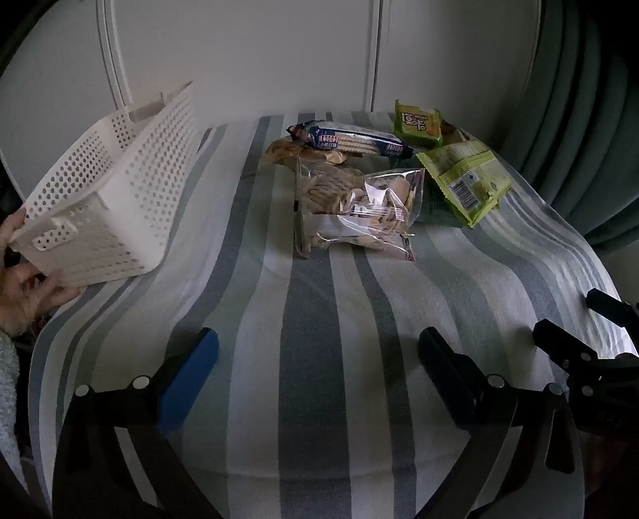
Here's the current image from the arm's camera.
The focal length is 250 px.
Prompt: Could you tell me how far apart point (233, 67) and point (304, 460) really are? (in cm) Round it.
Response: 48

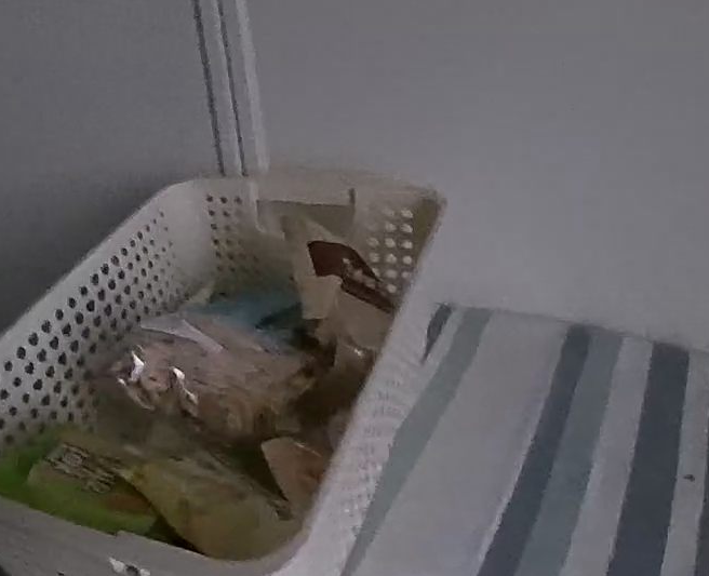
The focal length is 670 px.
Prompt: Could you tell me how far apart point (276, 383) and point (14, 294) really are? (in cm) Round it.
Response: 47

